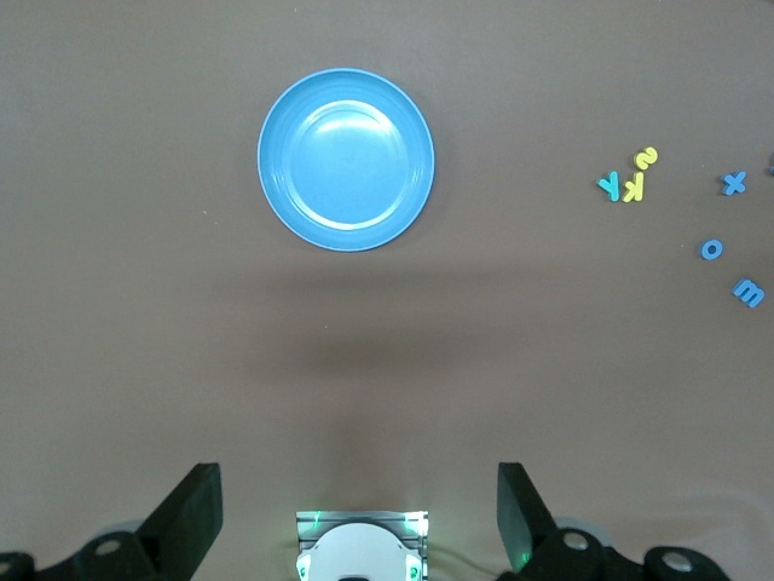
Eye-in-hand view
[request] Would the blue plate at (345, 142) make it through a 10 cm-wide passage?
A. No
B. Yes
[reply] A.
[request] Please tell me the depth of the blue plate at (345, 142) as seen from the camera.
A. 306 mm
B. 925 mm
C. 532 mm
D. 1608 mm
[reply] C.
